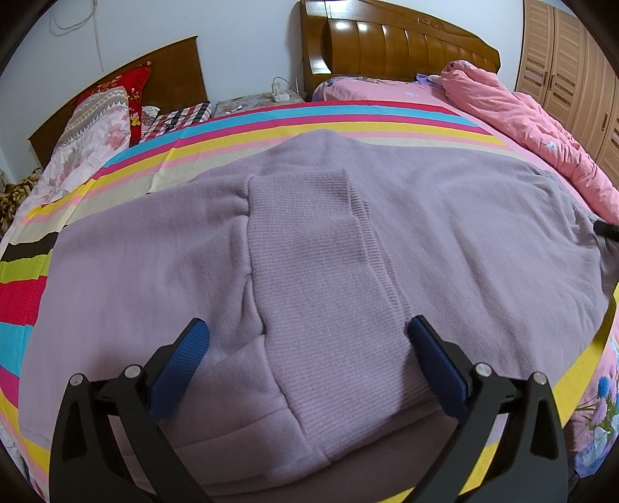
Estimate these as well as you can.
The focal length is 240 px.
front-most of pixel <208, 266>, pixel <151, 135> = pixel <208, 266>
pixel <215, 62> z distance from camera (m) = 0.986
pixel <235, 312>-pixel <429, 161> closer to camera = pixel <235, 312>
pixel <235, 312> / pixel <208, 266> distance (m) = 0.035
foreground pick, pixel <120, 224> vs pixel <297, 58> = pixel <120, 224>
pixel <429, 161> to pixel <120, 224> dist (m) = 0.306
